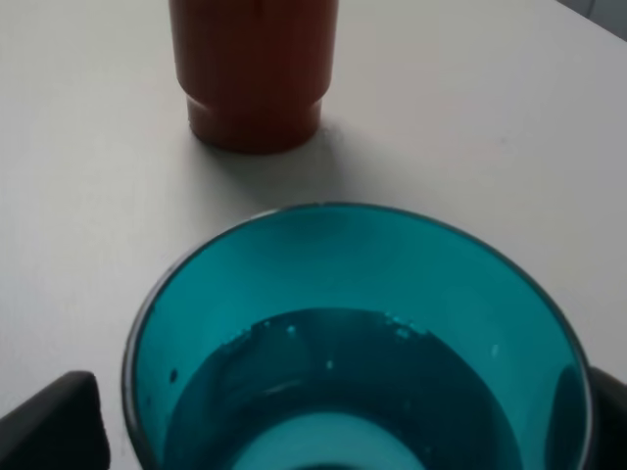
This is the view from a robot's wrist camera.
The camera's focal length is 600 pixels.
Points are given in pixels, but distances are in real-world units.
Measured point to point, point column 95, row 242 and point column 500, row 266 are 180 mm apart.
Point column 500, row 266 has a depth from the camera of 105 mm.
Seen from the camera, point column 156, row 258 lies at a depth of 234 mm.
The range from the camera to point column 95, row 242 is 239 mm.
The direct distance between point column 407, row 174 and point column 156, row 258 works out to 126 mm.
Of point column 496, row 378 and point column 462, row 132, the shallower in depth is point column 496, row 378.
Measured point to point, point column 496, row 378 and point column 242, row 86 are 184 mm apart.
